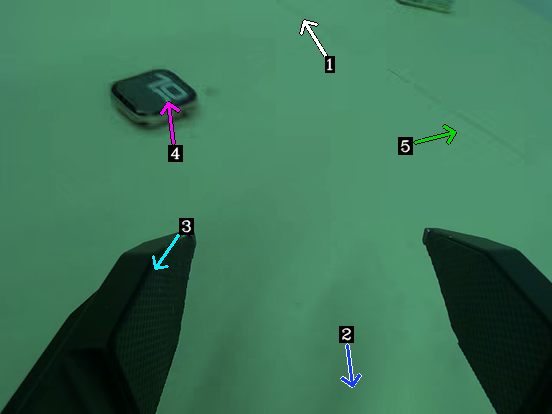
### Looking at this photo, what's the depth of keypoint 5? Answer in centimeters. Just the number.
25.0

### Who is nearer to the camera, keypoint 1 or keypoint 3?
keypoint 3

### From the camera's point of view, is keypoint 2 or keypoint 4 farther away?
keypoint 4

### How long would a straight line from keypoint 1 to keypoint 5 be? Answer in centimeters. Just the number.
15.7

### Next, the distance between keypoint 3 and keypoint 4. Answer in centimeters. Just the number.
13.3

